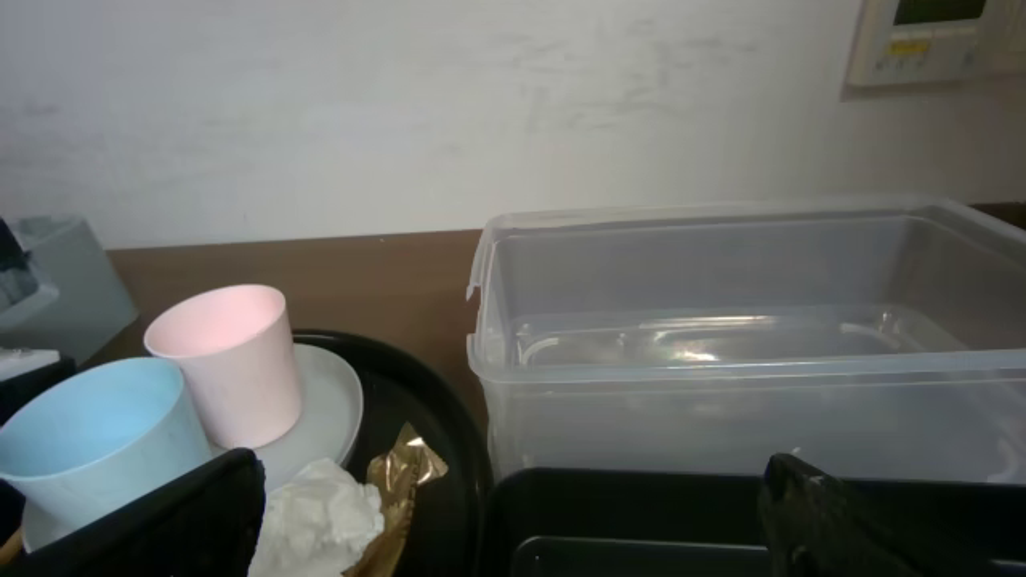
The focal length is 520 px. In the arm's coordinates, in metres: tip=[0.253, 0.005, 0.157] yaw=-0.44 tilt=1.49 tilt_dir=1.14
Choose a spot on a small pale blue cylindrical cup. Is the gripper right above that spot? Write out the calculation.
Small pale blue cylindrical cup: pixel (105, 438)
Where the gripper would land: below the picture
Gap right in the picture ≈ -0.218 m
Gap up in the picture ≈ 0.126 m
Picture right, in the arm's axes = (cos(yaw), sin(yaw)) = (cos(-0.44), sin(-0.44)) = (0.905, -0.426)
Picture up, in the arm's axes = (-sin(yaw), cos(yaw)) = (0.426, 0.905)
Move = gap right × picture right + gap up × picture up = -0.218 × (0.905, -0.426) + 0.126 × (0.426, 0.905) = (-0.144, 0.207) m
Target = tip + move = (0.253, 0.005) + (-0.144, 0.207) = (0.109, 0.212) m
Distance to move = √((-0.144)² + 0.207²) = 0.252 m
Lined up (within 0.02 m)? 0.252 ≥ 0.02, so no
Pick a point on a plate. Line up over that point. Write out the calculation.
Plate: pixel (323, 435)
Where the gripper would land: below the picture
Gap right in the picture ≈ -0.131 m
Gap up in the picture ≈ 0.175 m
Picture right, in the arm's axes = (cos(yaw), sin(yaw)) = (cos(-0.44), sin(-0.44)) = (0.905, -0.426)
Picture up, in the arm's axes = (-sin(yaw), cos(yaw)) = (0.426, 0.905)
Move = gap right × picture right + gap up × picture up = -0.131 × (0.905, -0.426) + 0.175 × (0.426, 0.905) = (-0.044, 0.214) m
Target = tip + move = (0.253, 0.005) + (-0.044, 0.214) = (0.209, 0.219) m
Distance to move = √((-0.044)² + 0.214²) = 0.218 m
Already lined up (within 0.02 m)? 0.218 ≥ 0.02, so no
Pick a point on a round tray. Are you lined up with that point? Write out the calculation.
Round tray: pixel (407, 395)
Where the gripper would land: below the picture
Gap right in the picture ≈ -0.082 m
Gap up in the picture ≈ 0.209 m
Picture right, in the arm's axes = (cos(yaw), sin(yaw)) = (cos(-0.44), sin(-0.44)) = (0.905, -0.426)
Picture up, in the arm's axes = (-sin(yaw), cos(yaw)) = (0.426, 0.905)
Move = gap right × picture right + gap up × picture up = -0.082 × (0.905, -0.426) + 0.209 × (0.426, 0.905) = (0.015, 0.224) m
Target = tip + move = (0.253, 0.005) + (0.015, 0.224) = (0.268, 0.229) m
Distance to move = √(0.015² + 0.224²) = 0.225 m
Lined up (within 0.02 m)? 0.225 ≥ 0.02, so no
